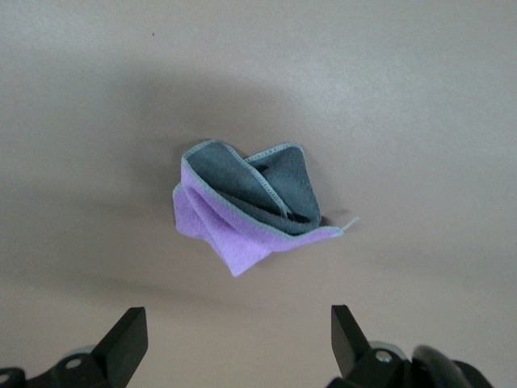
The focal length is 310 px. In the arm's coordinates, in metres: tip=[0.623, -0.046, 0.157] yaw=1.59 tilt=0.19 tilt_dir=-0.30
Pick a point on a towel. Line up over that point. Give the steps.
Towel: pixel (254, 208)
Spot straight below the gripper: (252, 235)
Offset right in the image ≈ 0.000 m
Offset up in the image ≈ 0.019 m
Image right, in the arm's axes = (cos(yaw), sin(yaw)) = (cos(1.59), sin(1.59)) = (-0.019, 1.000)
Image up, in the arm's axes = (-sin(yaw), cos(yaw)) = (-1.000, -0.019)
Move = offset right · image right + offset up · image up = 0.000 · (-0.019, 1.000) + 0.019 · (-1.000, -0.019) = (-0.019, 0.000) m
New position = tip + move = (0.623, -0.046) + (-0.019, 0.000) = (0.604, -0.046) m
Length of the move = √((-0.019)² + 0.000²) = 0.019 m
Already lined up (within 0.02 m)? 0.019 < 0.02, so yes
